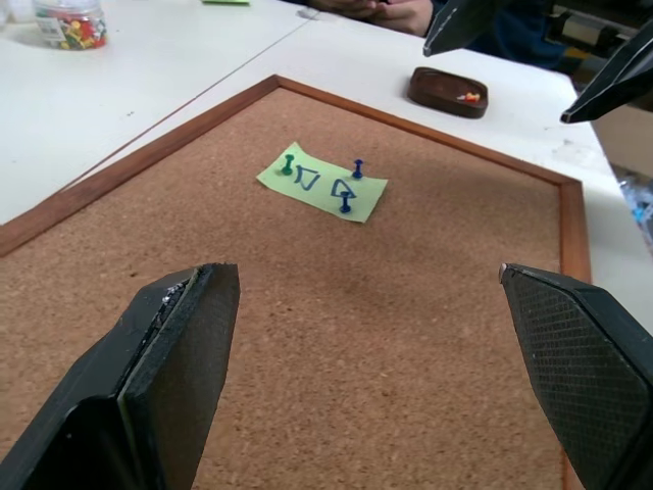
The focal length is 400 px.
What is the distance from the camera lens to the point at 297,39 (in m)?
0.531

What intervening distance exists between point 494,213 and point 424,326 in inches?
5.03

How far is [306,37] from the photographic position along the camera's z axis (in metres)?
0.545

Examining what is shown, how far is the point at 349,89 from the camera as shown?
0.433 metres

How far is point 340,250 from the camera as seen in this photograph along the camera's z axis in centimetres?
23.1

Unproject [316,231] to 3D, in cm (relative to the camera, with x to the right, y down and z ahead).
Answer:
(-0.5, -0.9, 24.1)

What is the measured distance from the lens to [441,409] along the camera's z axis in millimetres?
168

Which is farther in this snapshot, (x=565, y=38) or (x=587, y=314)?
(x=565, y=38)

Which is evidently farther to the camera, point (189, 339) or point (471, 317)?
point (471, 317)

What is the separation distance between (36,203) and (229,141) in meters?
0.130

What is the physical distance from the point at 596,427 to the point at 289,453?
0.110 meters

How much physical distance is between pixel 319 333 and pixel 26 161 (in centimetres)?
22.1

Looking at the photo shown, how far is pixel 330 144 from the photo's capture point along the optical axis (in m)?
0.320

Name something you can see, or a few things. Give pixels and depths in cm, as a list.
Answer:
- tray (448,91): 45.2 cm
- pushpins (345,202): 25.5 cm

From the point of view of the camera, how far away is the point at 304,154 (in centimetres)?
30.1

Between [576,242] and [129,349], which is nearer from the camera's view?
[129,349]

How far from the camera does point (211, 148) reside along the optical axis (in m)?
0.288

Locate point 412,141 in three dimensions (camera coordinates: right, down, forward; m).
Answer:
(0.077, -0.092, 0.349)
